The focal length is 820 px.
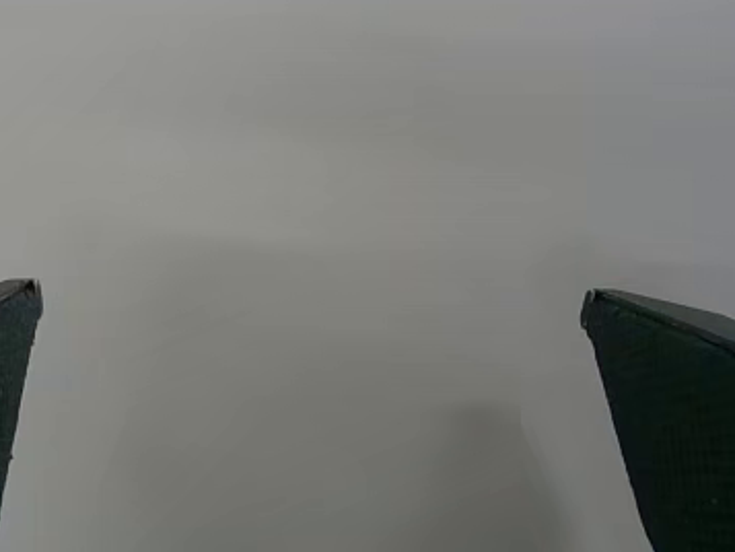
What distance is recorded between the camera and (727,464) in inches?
3.01

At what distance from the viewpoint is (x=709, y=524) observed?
7.8cm

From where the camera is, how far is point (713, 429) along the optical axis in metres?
0.079

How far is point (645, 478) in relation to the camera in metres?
0.089

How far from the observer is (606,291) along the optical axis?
10.6 cm

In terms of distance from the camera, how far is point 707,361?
3.18 inches

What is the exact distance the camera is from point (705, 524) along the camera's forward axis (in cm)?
7.9

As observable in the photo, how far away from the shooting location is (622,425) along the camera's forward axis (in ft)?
0.313
